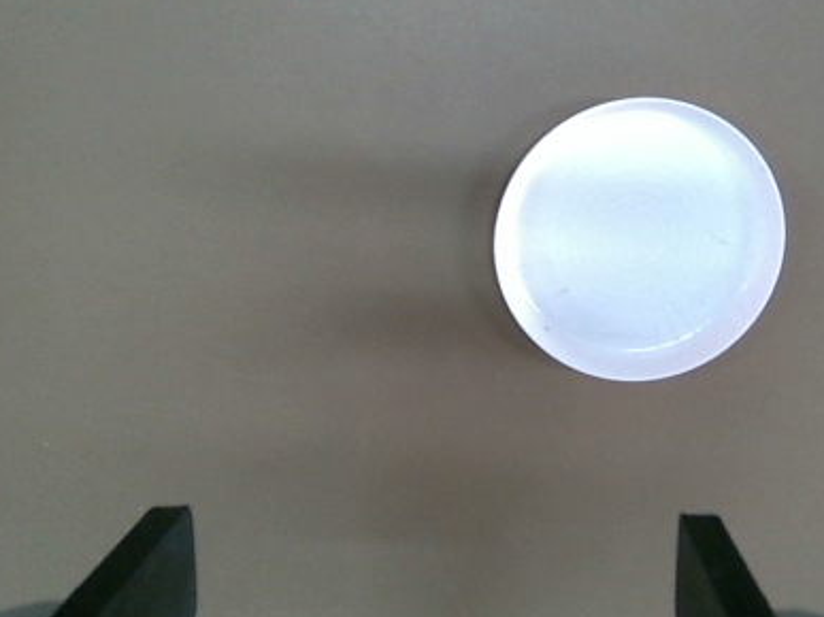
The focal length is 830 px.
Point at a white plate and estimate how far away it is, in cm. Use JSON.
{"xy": [641, 218], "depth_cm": 53.3}
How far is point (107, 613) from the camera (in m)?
0.115
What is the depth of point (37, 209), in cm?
52.5
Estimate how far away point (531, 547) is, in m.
0.590
